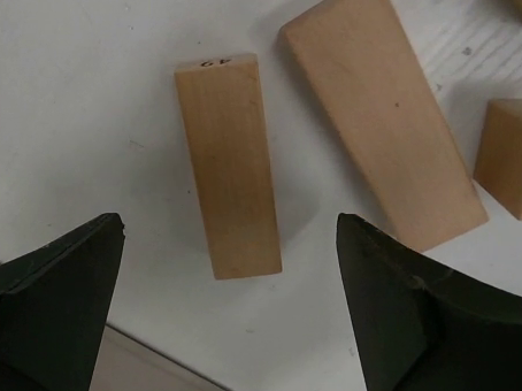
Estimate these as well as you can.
[request] If the image centre were the origin and the x-axis pointed left, would the narrow wood block near (348, 41)'s x value be positive or negative?
[reply] negative
[request] Say the narrow wood block near (348, 41) is blown rightward. Does it drift toward the edge or the middle of the image?
[reply] the edge
